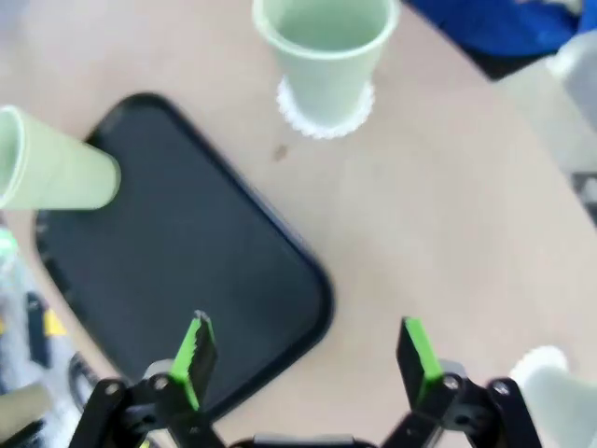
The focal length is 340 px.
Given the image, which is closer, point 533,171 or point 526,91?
point 533,171

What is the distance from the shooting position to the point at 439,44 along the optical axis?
12.70 inches

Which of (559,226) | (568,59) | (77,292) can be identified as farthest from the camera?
(568,59)

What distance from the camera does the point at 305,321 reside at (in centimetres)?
32.1

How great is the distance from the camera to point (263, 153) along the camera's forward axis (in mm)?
333

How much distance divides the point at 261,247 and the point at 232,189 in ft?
0.21

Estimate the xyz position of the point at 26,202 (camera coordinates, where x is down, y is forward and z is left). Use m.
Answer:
(-0.026, 0.211, 0.227)

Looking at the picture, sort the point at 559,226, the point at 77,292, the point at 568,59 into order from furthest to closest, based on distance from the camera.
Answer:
1. the point at 568,59
2. the point at 77,292
3. the point at 559,226

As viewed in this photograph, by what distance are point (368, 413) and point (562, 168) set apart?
1.44 metres

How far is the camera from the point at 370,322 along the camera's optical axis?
1.068 ft

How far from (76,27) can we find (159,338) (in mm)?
462

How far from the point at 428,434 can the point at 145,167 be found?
35.6 cm

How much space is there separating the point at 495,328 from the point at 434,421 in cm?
30.4

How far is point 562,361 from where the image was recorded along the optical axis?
0.31 metres

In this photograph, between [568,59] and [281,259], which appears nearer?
[281,259]

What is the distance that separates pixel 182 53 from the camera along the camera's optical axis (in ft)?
1.12

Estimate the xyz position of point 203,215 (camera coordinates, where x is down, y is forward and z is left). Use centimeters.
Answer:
(-1.8, 32.9, 9.9)

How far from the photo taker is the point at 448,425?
88mm

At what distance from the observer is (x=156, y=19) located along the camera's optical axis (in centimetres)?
34.7

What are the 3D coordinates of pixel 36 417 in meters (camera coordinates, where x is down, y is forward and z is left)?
(0.359, 0.437, 0.518)

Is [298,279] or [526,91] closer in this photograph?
[298,279]

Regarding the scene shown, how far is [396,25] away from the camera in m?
0.33

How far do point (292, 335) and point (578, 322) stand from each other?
35.0 centimetres
